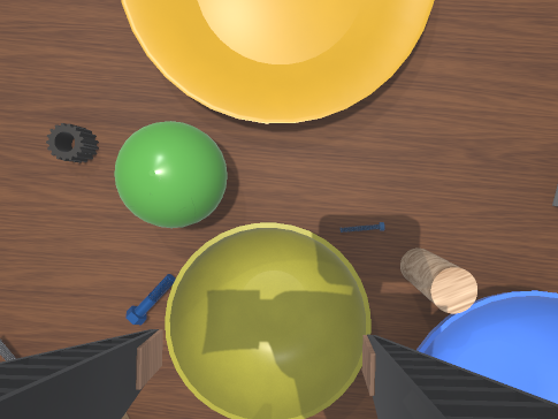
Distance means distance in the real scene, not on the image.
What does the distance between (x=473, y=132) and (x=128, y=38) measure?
0.838ft

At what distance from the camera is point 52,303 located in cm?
29.0

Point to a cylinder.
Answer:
[440, 280]

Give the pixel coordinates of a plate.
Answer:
(277, 12)

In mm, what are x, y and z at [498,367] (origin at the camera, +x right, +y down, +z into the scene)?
(160, 115, 266)

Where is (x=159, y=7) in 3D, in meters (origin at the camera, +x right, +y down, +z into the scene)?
(-0.079, -0.135, 0.258)

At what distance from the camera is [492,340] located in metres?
0.265

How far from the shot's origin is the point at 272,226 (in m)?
0.228

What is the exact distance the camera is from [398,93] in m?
0.264

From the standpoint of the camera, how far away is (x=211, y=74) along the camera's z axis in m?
0.258

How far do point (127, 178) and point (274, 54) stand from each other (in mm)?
131

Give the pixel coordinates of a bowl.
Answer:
(267, 324)

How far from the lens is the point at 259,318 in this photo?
27.6cm

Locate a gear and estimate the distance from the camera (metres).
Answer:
(65, 143), 0.275 metres

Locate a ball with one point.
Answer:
(170, 174)

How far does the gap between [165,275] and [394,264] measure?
0.167 metres

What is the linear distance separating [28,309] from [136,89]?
17.9 centimetres

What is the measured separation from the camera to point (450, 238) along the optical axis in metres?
0.267

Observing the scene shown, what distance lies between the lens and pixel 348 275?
240 mm

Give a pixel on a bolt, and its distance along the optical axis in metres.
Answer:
(364, 228), 0.267 metres
